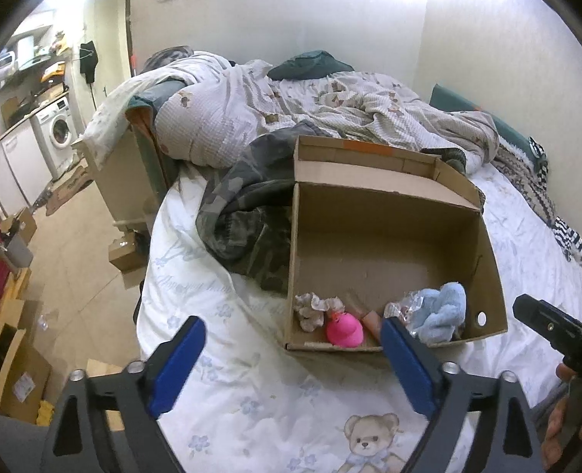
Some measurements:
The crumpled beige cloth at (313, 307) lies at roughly 26.7cm from the camera.
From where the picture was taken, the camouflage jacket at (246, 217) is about 34.0cm away.
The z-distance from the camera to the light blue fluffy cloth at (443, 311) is 20.2cm.
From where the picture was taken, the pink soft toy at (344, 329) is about 25.3cm away.
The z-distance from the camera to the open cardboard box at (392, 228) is 33.7cm.
